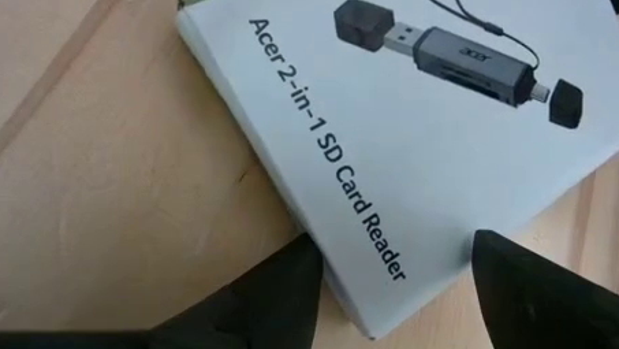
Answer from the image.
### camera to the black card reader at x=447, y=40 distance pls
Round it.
10 cm

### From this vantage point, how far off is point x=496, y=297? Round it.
9 cm

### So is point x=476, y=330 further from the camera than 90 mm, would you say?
yes

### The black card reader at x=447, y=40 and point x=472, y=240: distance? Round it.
5 cm

